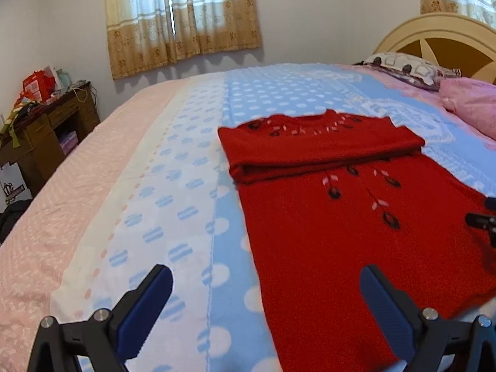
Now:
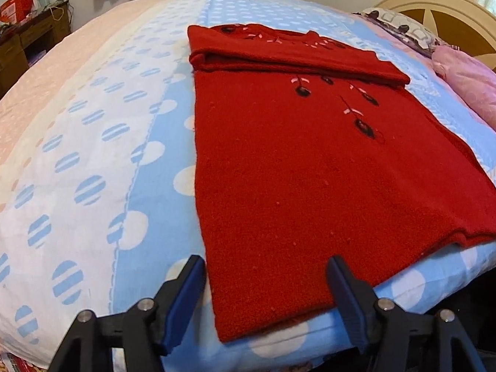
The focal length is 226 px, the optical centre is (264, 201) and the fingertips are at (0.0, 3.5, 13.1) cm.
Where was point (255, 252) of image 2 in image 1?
[315, 352]
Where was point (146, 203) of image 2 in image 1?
[226, 321]
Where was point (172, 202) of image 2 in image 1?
[246, 319]
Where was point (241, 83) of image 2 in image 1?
[281, 195]
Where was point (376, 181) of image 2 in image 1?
[405, 277]
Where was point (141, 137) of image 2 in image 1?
[205, 259]
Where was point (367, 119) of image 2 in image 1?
[392, 208]
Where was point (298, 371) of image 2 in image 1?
out of view
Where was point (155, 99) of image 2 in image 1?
[208, 217]
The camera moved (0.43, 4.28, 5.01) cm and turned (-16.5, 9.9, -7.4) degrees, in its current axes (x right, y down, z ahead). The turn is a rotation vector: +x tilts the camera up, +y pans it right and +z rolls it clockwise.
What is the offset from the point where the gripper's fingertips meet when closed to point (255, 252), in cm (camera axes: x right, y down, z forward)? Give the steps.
Same point in image 1: (315, 352)
Lens distortion: too large to triangulate
Depth by eye ≈ 11.8 cm
Right of the camera = (x - centre x) * depth / focal length = (255 - 264) * 11.8 / 226 = -0.5 cm
Down from the camera = (y - centre y) * depth / focal length = (252 - 201) * 11.8 / 226 = 2.7 cm
From the fingertips = (right, down, depth) - fingertips = (-0.5, 2.7, 11.8) - (0.0, 3.5, 13.1) = (-0.5, -0.8, -1.3) cm
Would the fingertips close on that exact spot? maybe
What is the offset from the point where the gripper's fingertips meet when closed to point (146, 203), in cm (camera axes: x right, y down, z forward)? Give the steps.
Same point in image 1: (226, 321)
Lens distortion: too large to triangulate
Depth by eye ≈ 13.8 cm
Right of the camera ≈ -7.9 cm
Down from the camera ≈ 0.1 cm
From the fingertips = (right, down, depth) - fingertips = (-7.9, 0.1, 13.8) - (0.0, 3.5, 13.1) = (-7.9, -3.4, 0.7) cm
Would the fingertips close on that exact spot? no
